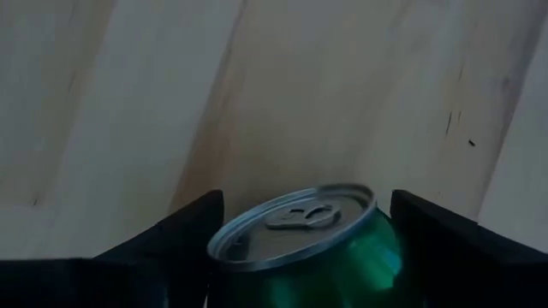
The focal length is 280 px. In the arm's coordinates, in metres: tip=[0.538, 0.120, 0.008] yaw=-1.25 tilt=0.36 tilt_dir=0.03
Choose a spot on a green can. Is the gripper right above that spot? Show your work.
Green can: at (306, 252)
Going straight down, the gripper lands at: (303, 203)
Gap right in the image: about -0.005 m
Gap up in the image: about -0.009 m
Image right, in the arm's axes = (cos(yaw), sin(yaw)) = (cos(-1.25), sin(-1.25)) = (0.315, -0.949)
Image up, in the arm's axes = (-sin(yaw), cos(yaw)) = (0.949, 0.315)
Move = gap right * image right + gap up * image up = -0.005 * (0.315, -0.949) + (-0.009) * (0.949, 0.315) = (-0.010, 0.002) m
Target = tip + move = (0.538, 0.120) + (-0.010, 0.002) = (0.528, 0.122) m
Length of the move = sqrt((-0.010)^2 + 0.002^2) = 0.010 m
Lined up (within 0.02 m)? 0.010 < 0.02, so yes
